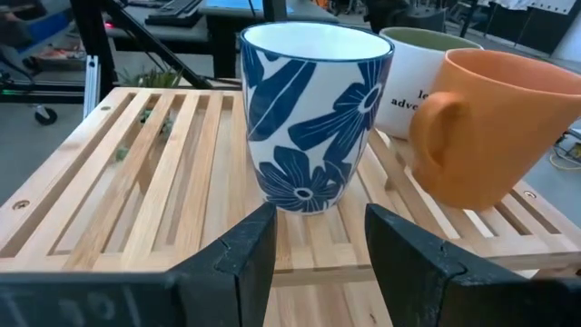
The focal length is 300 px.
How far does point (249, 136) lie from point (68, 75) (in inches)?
112.76

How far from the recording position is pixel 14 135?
177.8cm

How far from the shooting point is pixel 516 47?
13.541 ft

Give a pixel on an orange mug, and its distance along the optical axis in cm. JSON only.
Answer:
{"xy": [499, 127], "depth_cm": 17.7}

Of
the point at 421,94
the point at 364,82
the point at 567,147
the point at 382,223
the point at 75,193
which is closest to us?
the point at 382,223

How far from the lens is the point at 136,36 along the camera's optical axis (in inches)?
25.03

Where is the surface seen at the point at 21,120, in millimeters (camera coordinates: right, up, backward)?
(-1790, 292, -1936)

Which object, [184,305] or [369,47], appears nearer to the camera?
[184,305]

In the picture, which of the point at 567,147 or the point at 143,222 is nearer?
the point at 143,222

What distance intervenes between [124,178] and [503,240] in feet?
0.916

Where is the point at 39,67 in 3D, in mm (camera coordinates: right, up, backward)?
(-2005, 772, -2325)

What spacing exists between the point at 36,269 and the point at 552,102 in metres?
0.298

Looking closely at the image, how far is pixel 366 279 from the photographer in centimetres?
18.6

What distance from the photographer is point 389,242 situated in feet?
0.272

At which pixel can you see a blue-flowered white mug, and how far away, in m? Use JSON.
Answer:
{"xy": [312, 118], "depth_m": 0.146}

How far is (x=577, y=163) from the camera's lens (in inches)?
83.48

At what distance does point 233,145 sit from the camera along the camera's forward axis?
0.900 ft

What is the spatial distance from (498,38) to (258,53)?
5415 mm

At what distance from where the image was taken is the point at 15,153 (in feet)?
5.326
